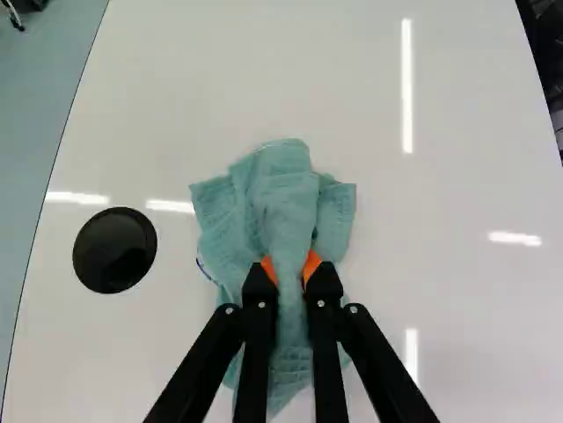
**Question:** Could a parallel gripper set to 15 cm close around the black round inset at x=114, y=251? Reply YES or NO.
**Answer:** YES

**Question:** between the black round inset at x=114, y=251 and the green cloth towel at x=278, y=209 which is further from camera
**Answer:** the black round inset

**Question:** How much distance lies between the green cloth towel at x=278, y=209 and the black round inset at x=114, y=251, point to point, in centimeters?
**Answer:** 18.9 cm

